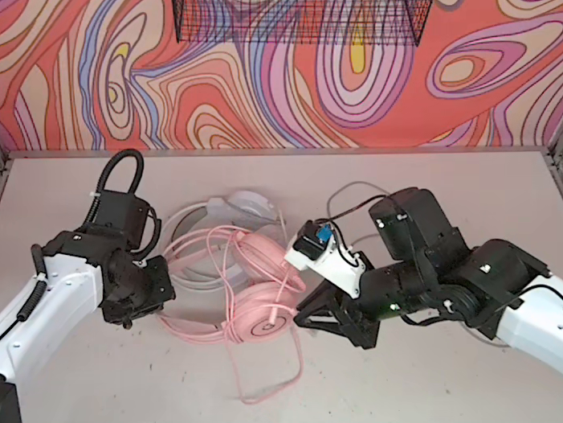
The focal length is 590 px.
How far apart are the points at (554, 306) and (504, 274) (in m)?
0.05
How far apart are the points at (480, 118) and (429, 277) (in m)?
0.78
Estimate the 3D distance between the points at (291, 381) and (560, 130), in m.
0.81
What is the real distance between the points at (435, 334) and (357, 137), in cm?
47.0
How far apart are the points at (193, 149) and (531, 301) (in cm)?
87.3
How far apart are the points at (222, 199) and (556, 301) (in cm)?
66.1
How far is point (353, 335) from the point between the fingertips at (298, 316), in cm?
9.0
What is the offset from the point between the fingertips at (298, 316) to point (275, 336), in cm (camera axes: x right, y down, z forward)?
-2.5, 4.6, 9.6
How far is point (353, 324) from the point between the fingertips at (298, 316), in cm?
11.1
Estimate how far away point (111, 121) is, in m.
1.22
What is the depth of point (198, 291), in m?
1.01
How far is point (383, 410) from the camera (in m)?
0.89
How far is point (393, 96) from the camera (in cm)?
119.8
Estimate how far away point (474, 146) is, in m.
1.30
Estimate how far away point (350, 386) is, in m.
0.91
